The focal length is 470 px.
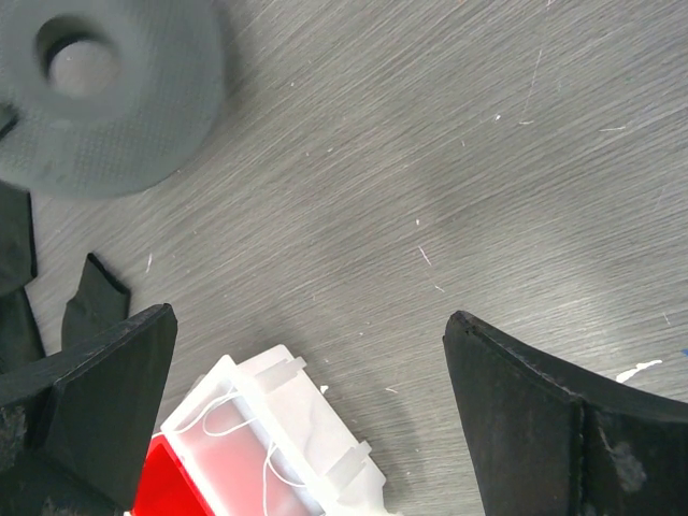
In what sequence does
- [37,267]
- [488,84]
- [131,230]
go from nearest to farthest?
[488,84], [131,230], [37,267]

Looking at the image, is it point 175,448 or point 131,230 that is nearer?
point 175,448

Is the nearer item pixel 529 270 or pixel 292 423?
pixel 529 270

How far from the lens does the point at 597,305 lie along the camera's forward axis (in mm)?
297

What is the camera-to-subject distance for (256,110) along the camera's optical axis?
1.308ft

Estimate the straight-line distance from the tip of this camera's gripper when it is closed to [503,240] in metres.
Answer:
0.21

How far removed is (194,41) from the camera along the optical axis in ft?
1.14

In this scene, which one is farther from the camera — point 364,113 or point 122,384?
point 364,113

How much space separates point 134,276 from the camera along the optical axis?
513 millimetres

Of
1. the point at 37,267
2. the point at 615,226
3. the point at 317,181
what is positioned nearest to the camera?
the point at 615,226

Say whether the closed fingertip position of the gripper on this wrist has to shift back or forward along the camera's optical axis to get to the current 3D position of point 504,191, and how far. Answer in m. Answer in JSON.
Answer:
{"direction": "forward", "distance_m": 0.164}

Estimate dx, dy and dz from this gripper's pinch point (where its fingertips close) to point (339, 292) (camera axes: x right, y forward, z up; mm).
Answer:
(7, 237, -9)

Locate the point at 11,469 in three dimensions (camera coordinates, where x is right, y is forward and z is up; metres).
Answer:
(-0.051, 0.068, -0.033)

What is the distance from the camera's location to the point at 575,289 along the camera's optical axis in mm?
301

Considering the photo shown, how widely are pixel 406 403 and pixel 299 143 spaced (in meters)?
0.23

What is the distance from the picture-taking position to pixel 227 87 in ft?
1.35

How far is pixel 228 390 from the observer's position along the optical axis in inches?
15.72

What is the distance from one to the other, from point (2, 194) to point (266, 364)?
514 mm

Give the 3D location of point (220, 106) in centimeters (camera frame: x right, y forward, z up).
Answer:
(-11.2, 41.7, 13.7)

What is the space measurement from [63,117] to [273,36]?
17.5 cm

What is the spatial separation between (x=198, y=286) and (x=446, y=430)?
0.891 feet

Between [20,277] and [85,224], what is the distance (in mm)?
171

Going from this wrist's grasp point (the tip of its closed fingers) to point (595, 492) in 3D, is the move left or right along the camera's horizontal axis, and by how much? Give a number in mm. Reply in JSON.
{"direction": "right", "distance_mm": 50}

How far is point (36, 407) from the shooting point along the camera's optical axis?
7.4 centimetres

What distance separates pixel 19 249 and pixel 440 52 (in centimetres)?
61.0

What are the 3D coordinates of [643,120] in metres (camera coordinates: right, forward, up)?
(0.169, 0.272, 0.078)

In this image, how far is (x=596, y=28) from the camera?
27.6 centimetres
